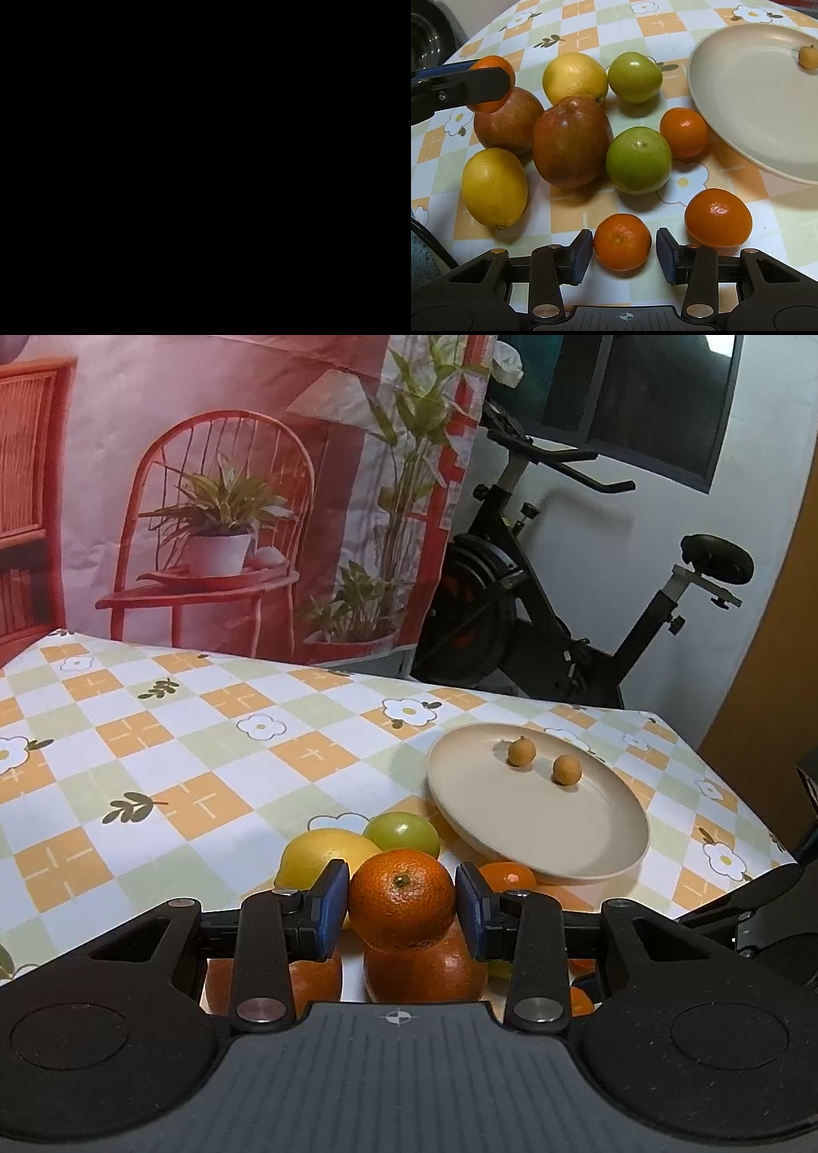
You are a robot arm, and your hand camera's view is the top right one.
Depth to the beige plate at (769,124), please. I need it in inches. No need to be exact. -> It's about 7 inches away.
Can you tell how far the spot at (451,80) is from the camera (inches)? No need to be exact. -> It's roughly 4 inches from the lens.
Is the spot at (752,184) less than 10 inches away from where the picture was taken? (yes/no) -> yes
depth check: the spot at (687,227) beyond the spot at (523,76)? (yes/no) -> no
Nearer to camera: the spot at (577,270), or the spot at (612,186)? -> Should be the spot at (577,270).
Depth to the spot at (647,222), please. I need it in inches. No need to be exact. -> 7 inches from the camera.
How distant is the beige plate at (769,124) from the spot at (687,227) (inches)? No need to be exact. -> Around 5 inches, point to point.
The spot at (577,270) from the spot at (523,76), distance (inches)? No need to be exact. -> It's about 11 inches.
